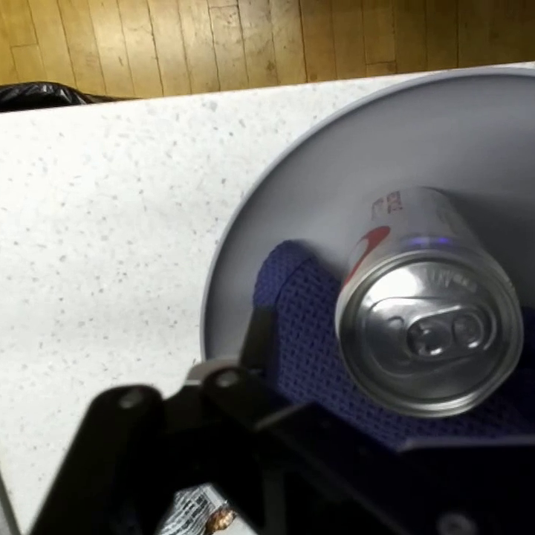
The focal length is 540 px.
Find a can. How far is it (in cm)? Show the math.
Position in the image: (427, 316)
Edges: (344, 364), (489, 255)
Span in the image = √((489 − 344)² + (364 − 255)²) = 181 px
Actual span ≈ 5.4 cm
Depth = focal length × actual span ÷ span in the image = 540 × 5.4 ÷ 181 = 16.1 cm
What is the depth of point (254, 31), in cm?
104.3
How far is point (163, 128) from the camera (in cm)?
25.4
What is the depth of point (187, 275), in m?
0.28
